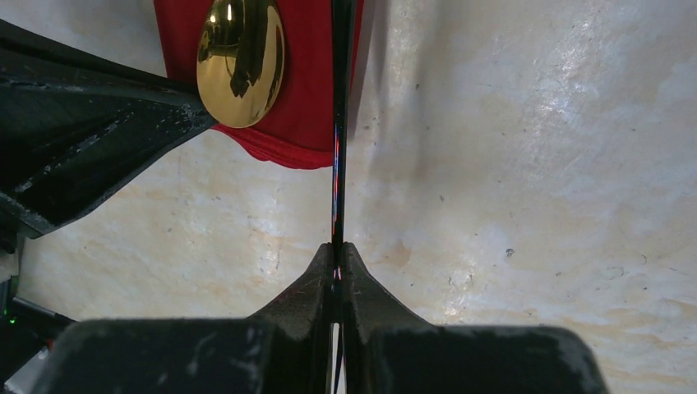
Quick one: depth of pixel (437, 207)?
About 17.1cm.
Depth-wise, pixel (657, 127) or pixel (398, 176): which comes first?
Pixel (657, 127).
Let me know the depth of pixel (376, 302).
About 8.5cm.
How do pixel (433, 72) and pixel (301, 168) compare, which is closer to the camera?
Pixel (433, 72).
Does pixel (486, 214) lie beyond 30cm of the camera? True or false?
False.
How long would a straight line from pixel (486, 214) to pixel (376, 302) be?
About 10.1cm.
